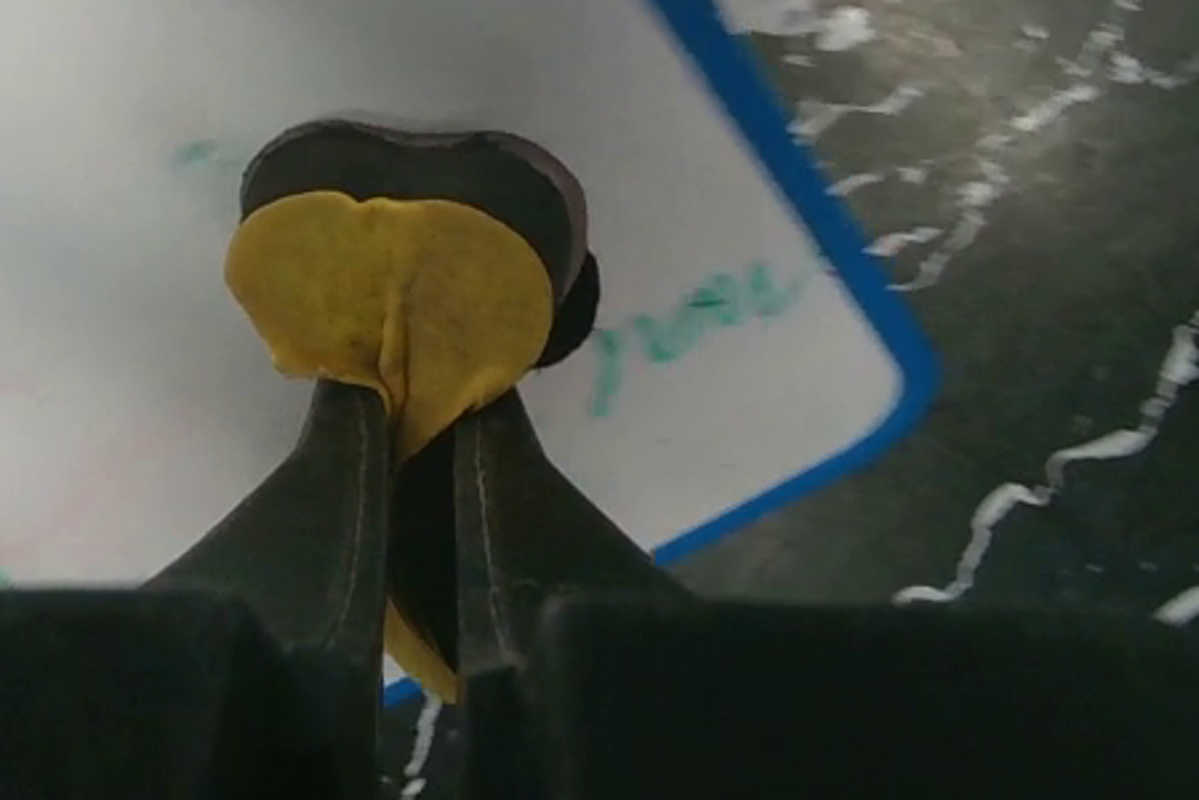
Which way does the yellow cloth at (390, 292) need to move, left or right, to be horizontally centred in the photo?

Right

Is a gripper opening of 5.4 cm wide enough to fit around the yellow cloth at (390, 292)? True or false?

True

